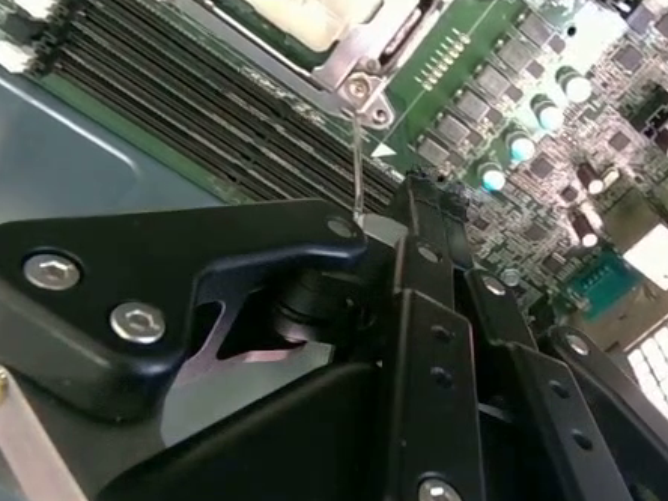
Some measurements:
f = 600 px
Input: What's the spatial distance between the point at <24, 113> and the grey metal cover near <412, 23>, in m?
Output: Estimated: 0.133 m.
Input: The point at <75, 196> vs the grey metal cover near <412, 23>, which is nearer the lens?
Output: It's the grey metal cover near <412, 23>.
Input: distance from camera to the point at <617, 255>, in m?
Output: The camera is 0.223 m from the point at <617, 255>.
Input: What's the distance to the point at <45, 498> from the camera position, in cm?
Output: 7.0 cm, roughly.
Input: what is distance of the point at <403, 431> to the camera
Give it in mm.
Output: About 69 mm.
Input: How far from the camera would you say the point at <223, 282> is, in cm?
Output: That's 9.2 cm.
